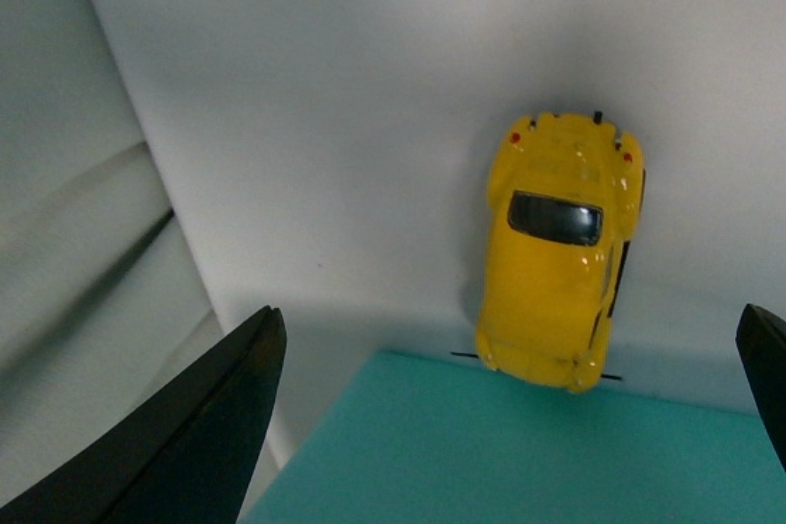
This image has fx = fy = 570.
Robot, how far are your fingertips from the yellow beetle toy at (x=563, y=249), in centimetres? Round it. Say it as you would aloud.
Six centimetres

